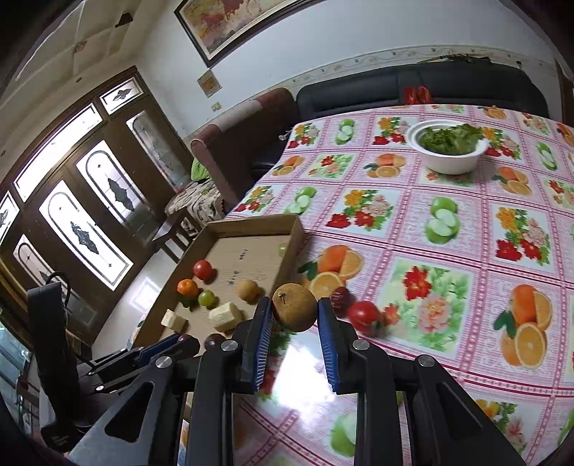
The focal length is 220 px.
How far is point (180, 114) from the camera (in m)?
2.482
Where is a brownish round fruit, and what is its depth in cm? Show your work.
Pixel: (294, 307)
Edges: (276, 289), (312, 325)
Size in pixels = sqrt((312 - 276)^2 + (325 - 289)^2) = 51 px
True size ≈ 2.8 cm
Distance from the camera = focal length * true size / size in pixels = 220 * 2.8 / 51 = 12.1 cm
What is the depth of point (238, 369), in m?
0.071
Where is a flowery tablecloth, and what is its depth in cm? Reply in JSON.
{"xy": [448, 251], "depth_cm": 21.0}
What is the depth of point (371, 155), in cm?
41.0
